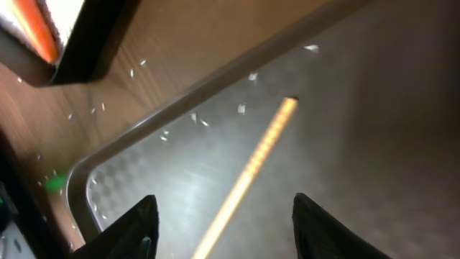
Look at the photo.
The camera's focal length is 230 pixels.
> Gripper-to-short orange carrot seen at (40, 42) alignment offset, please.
Left: 7.7 inches, up: 2.1 inches.
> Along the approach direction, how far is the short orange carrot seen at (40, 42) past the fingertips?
7.2 inches.
